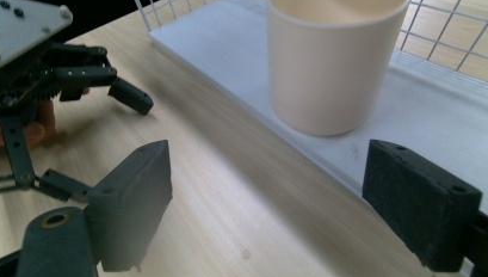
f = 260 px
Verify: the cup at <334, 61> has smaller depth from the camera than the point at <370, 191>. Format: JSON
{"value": false}
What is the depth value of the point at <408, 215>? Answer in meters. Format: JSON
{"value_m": 0.077}
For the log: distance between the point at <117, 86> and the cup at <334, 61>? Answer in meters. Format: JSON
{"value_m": 0.190}
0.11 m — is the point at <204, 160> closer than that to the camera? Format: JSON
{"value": false}
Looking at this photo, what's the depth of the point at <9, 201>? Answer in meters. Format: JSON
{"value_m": 0.214}
